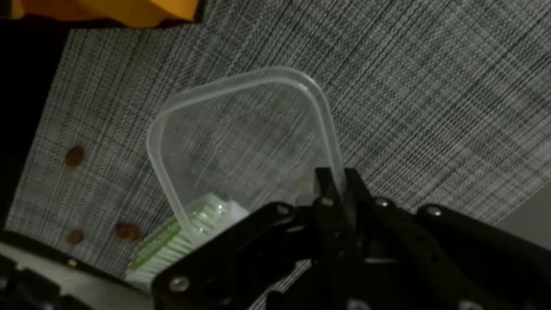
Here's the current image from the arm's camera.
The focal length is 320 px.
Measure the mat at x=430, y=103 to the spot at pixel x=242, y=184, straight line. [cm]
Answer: ~14.1 centimetres
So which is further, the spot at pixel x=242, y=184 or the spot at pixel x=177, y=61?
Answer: the spot at pixel x=242, y=184
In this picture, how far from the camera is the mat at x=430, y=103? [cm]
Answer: ~20.5 centimetres
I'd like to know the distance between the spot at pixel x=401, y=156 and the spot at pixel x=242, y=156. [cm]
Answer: ~11.3 centimetres
